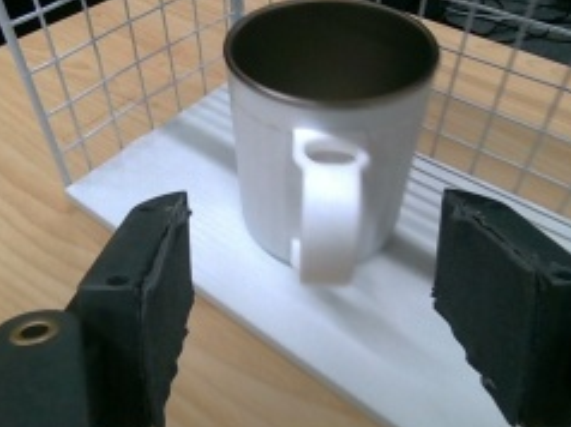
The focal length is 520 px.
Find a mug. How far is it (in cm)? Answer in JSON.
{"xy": [332, 58], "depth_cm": 26.3}
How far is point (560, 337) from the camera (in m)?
0.071
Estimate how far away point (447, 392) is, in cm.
21.4
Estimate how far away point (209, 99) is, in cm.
36.0
